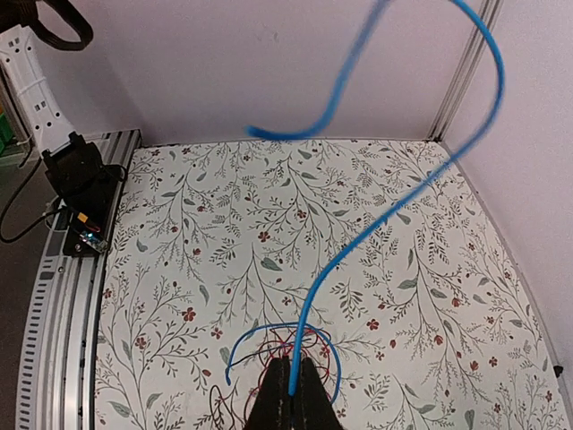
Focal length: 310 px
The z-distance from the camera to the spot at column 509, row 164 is 19.6in.
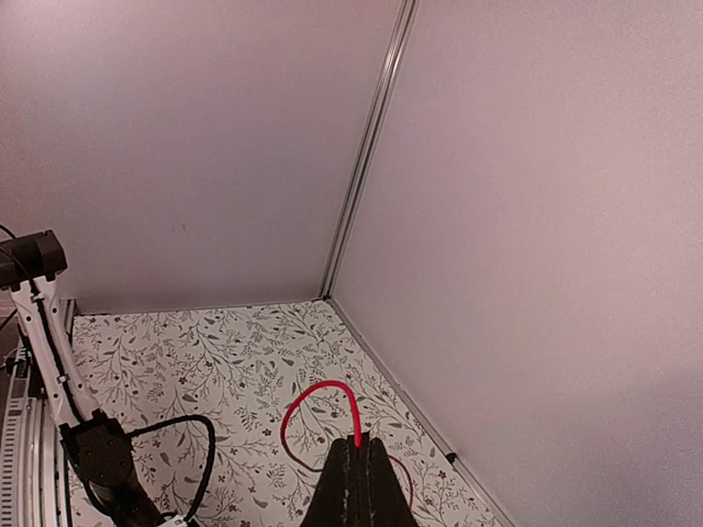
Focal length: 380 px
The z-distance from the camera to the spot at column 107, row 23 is 20.5in.
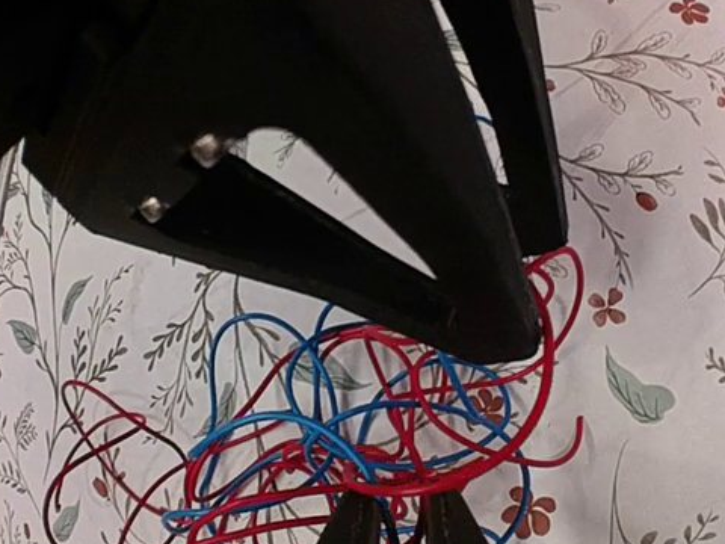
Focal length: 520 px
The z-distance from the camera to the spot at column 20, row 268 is 9.7in.
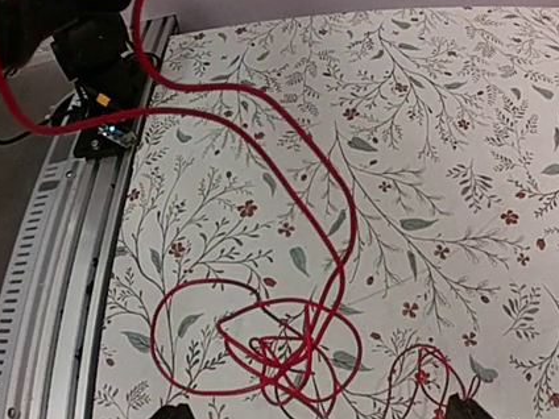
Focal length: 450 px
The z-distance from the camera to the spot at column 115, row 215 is 17.7in.
